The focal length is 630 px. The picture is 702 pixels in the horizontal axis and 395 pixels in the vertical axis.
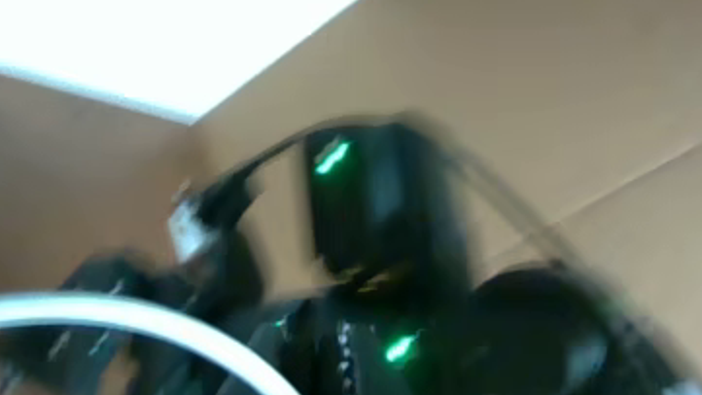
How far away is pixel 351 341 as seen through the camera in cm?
8.7

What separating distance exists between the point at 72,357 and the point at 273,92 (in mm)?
728

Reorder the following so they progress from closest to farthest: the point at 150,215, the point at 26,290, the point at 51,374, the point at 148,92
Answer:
the point at 51,374 → the point at 26,290 → the point at 150,215 → the point at 148,92

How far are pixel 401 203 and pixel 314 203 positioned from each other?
1.53 inches

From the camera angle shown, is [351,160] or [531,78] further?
[531,78]

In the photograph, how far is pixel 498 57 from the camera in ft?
2.68

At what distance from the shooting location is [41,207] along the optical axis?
0.65 m

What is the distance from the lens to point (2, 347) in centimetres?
30.0

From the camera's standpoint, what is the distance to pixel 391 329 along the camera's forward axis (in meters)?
0.26

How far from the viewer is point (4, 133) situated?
2.134 ft

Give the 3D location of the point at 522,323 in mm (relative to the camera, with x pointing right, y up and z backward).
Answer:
(61, -45, -234)

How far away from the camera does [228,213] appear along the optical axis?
1.124ft

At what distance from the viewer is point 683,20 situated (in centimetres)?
72.9

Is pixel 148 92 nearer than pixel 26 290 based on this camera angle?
No

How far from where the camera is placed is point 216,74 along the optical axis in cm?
93.0

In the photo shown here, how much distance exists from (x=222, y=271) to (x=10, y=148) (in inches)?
17.61

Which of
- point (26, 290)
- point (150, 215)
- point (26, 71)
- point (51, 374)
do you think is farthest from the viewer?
point (150, 215)

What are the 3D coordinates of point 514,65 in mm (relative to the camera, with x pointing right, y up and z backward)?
(208, 170, -809)

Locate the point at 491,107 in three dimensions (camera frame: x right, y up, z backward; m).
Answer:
(0.179, 0.117, -0.821)

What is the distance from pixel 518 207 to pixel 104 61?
0.55 meters

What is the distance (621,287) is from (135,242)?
56.9cm

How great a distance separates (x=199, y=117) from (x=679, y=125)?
0.69m

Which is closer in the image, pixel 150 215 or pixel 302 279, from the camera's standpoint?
pixel 150 215
